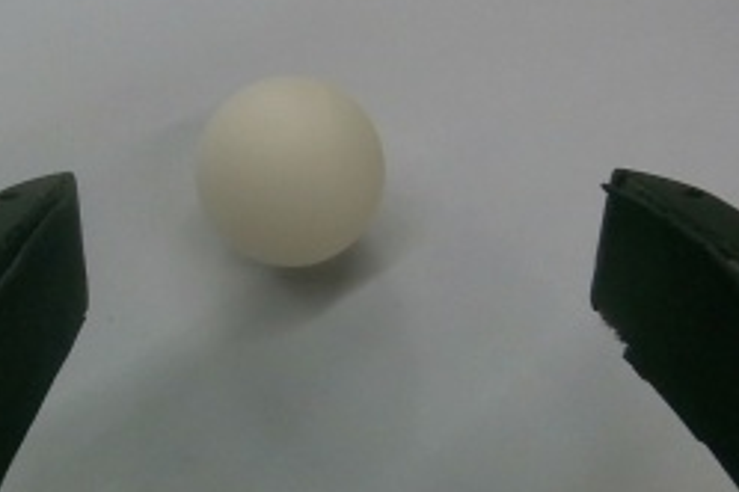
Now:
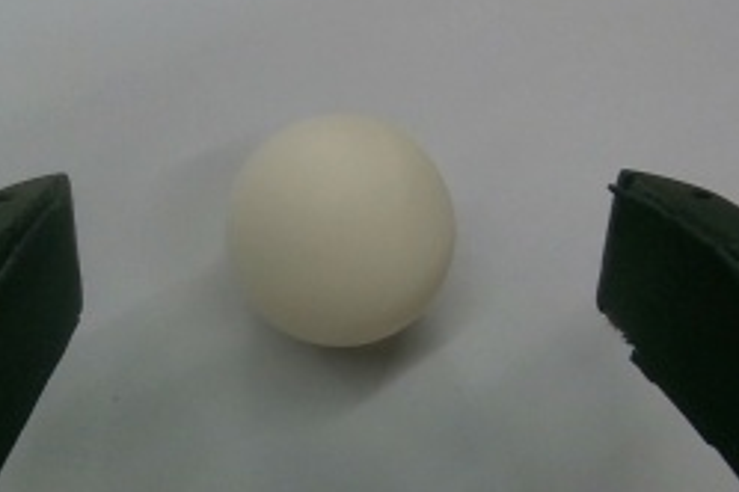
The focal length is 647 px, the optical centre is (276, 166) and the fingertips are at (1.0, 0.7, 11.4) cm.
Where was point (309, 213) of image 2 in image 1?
[263, 158]
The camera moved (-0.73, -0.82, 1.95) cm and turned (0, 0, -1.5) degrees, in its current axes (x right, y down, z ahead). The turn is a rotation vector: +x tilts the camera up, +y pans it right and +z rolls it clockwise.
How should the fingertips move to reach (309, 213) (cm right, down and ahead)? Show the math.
Match in image 1: (263, 158)
Lens distortion: small
Without the rotation = (263, 158) rotated by (0, 0, 1.5) degrees = (263, 158)
Parallax in y = 158 - 213 = -55 px
Pixels from centre = 158 - 166 = -8 px
Depth = (focal length * move down - pixels from centre * move ahead) / parallax = (647 * (-0.82) - (-8) * 1.95) / (-55) = (-530.54 - (-15.6)) / (-55) = -514.94 / (-55) = 9.4 cm
Right of the camera = (x - centre x) * depth / focal length = (309 - 276) * 9.4 / 647 = 0.5 cm
Down from the camera = (y - centre y) * depth / focal length = (213 - 166) * 9.4 / 647 = 0.7 cm
Offset = (right, down, depth) - fingertips = (0.5, 0.7, 9.4) - (1.0, 0.7, 11.4) = (-0.5, 0.0, -2.0) cm
Between the fingers? yes
